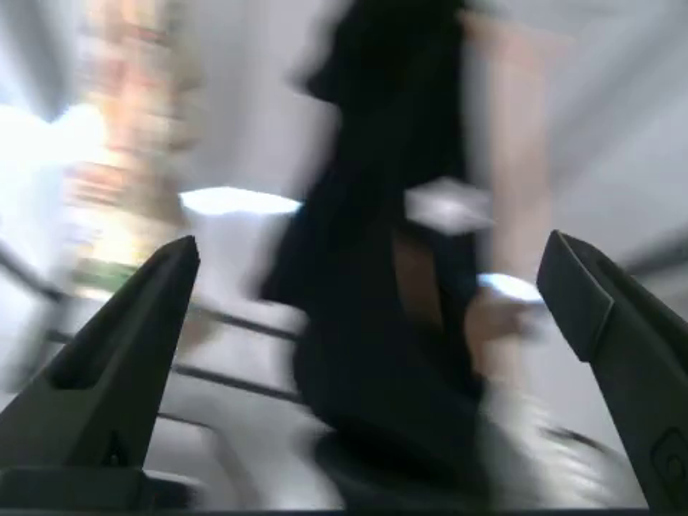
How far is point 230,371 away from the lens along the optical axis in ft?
3.805

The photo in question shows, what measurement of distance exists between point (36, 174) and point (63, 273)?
25.6 centimetres

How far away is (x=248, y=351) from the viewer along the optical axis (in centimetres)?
118.4

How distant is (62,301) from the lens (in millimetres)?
1060

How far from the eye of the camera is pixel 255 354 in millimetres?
1187

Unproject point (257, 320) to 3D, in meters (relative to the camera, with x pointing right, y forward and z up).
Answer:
(-0.224, 1.203, -0.161)

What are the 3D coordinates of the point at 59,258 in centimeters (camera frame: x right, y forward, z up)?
(-67.3, 108.1, -0.1)

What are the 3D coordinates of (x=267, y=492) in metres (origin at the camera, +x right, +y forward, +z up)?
(-0.180, 1.090, -0.554)

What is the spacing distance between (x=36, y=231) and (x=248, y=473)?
2.506 feet

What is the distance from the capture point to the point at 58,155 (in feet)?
3.673

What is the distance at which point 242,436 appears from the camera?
1129 mm

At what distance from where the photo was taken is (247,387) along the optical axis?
3.801 feet

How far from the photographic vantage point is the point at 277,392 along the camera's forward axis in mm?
1169

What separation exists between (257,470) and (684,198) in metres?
1.088

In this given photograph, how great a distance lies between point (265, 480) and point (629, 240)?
3.372 ft

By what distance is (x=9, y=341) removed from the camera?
1.001m

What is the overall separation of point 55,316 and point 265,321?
1.600 feet
